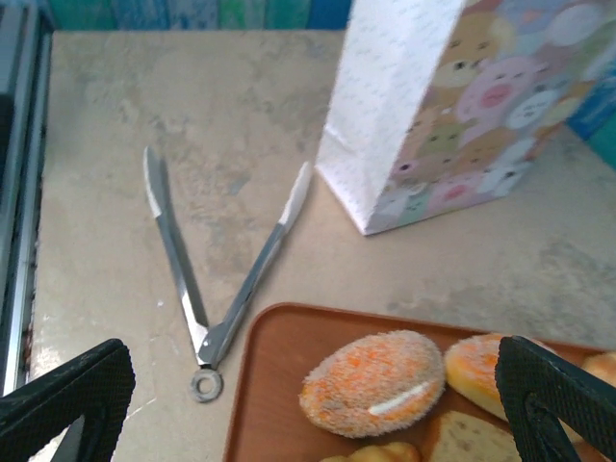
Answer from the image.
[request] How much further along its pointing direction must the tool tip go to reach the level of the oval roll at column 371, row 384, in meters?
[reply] 0.101
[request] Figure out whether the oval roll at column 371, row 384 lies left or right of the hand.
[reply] right
